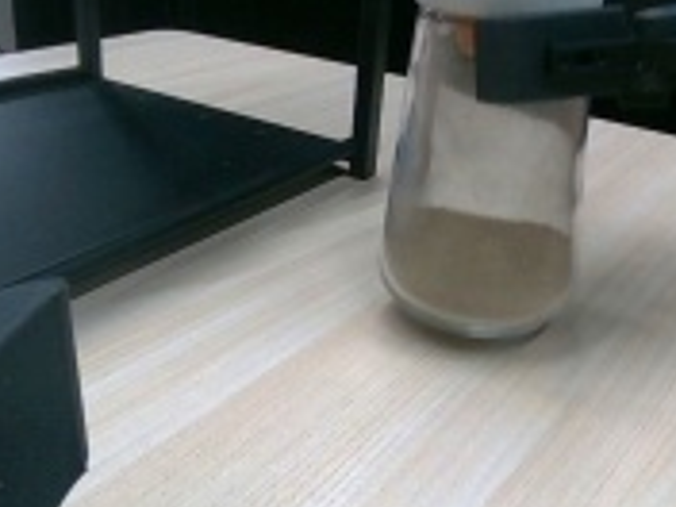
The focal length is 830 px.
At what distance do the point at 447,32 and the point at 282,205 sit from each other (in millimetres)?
163

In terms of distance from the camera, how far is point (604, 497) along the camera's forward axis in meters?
0.22

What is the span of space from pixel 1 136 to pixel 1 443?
1.219ft

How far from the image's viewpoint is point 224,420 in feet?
0.80

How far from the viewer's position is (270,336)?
283mm

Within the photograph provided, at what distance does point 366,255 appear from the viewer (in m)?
0.34

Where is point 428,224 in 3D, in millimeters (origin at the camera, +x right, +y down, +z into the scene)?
(28, -9, 256)

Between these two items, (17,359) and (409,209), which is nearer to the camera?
(17,359)

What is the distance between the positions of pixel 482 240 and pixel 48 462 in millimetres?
178

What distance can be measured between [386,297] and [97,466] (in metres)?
0.13

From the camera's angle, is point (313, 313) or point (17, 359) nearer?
point (17, 359)

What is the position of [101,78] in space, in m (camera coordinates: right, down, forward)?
(-0.139, -0.104, 0.502)

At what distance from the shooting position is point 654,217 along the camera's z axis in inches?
15.80

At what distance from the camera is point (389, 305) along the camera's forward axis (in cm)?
30.9

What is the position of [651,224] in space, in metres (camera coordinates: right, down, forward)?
(0.151, -0.014, 0.390)

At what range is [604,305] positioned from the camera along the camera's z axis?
31.4 centimetres

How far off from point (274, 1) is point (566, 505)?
1.11 m

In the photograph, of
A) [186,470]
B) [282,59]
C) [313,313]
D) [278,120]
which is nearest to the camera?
[186,470]

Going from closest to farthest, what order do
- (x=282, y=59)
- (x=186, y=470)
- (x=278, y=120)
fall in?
(x=186, y=470) < (x=278, y=120) < (x=282, y=59)

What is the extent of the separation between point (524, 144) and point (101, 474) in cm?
14.6

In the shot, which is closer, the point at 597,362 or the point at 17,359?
the point at 17,359

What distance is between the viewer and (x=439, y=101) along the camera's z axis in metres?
0.24

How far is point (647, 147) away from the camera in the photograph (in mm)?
509
